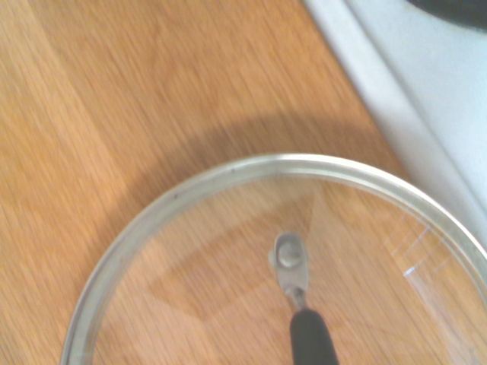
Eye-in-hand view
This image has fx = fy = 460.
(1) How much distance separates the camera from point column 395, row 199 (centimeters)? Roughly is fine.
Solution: 19
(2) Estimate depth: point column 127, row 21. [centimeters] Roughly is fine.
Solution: 20
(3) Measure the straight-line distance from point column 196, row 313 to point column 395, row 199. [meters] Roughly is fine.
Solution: 0.09
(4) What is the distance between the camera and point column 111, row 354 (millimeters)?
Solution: 181
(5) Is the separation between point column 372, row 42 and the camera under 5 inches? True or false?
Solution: False.
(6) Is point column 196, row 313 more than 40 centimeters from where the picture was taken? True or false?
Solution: False.
